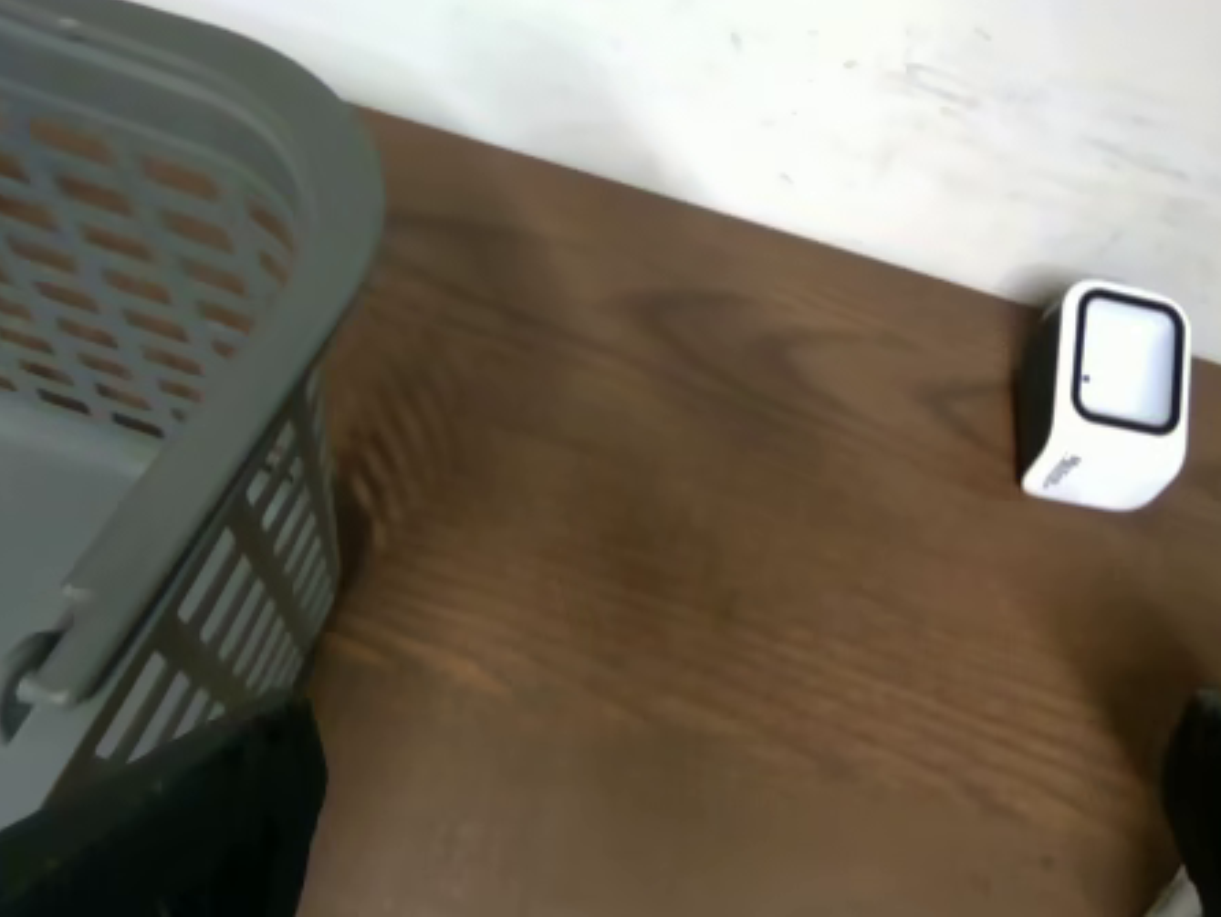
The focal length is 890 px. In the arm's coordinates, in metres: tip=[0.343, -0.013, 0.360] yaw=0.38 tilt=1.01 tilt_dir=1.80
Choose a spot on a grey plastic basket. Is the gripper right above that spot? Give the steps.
Grey plastic basket: at (119, 195)
Spot straight below the gripper: (544, 900)
Gap right in the image ≈ -0.194 m
Gap up in the image ≈ 0.226 m
Image right, in the arm's axes = (cos(yaw), sin(yaw)) = (cos(0.38), sin(0.38)) = (0.929, 0.371)
Image up, in the arm's axes = (-sin(yaw), cos(yaw)) = (-0.371, 0.929)
Move = gap right * image right + gap up * image up = -0.194 * (0.929, 0.371) + 0.226 * (-0.371, 0.929) = (-0.264, 0.138) m
New position = tip + move = (0.343, -0.013) + (-0.264, 0.138) = (0.079, 0.125) m
Length of the move = sqrt((-0.264)^2 + 0.138^2) = 0.298 m
Lined up (within 0.02 m)? 0.298 >= 0.02, so no
